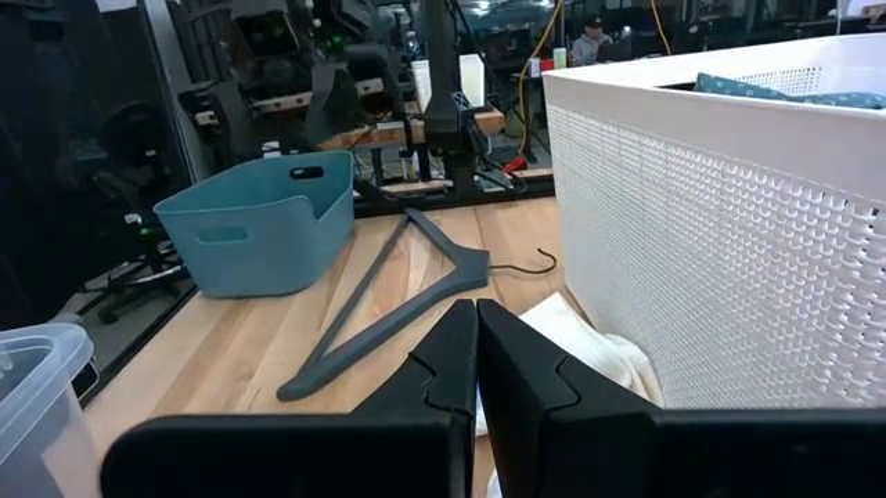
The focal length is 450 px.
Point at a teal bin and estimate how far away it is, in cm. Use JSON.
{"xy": [259, 222], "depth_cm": 49.1}
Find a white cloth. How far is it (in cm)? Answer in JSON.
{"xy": [604, 352], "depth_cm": 31.5}
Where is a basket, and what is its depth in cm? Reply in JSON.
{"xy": [721, 191], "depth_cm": 18.4}
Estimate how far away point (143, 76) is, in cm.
307.4
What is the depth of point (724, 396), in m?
0.219
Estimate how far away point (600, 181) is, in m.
0.323
